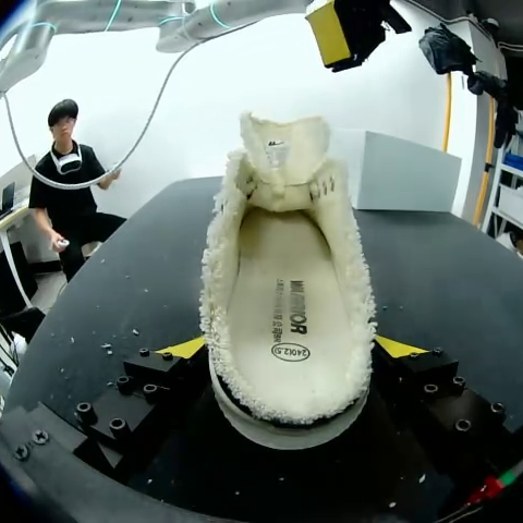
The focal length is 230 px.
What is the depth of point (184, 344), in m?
0.10
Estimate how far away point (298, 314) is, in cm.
11.6
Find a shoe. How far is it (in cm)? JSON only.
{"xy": [288, 405], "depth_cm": 6.8}
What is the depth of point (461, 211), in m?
1.68
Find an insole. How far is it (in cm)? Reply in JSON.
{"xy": [288, 318], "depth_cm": 11.3}
